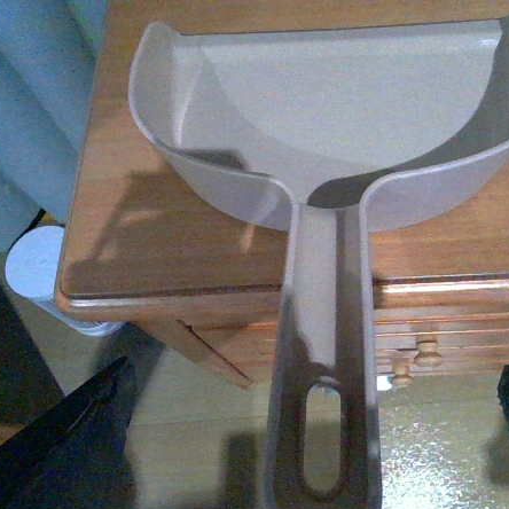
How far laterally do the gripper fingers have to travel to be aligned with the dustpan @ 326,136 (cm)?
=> right: 2.1 cm
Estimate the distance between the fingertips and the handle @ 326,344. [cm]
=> 5.7 cm
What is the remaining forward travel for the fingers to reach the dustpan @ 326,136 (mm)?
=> 199 mm
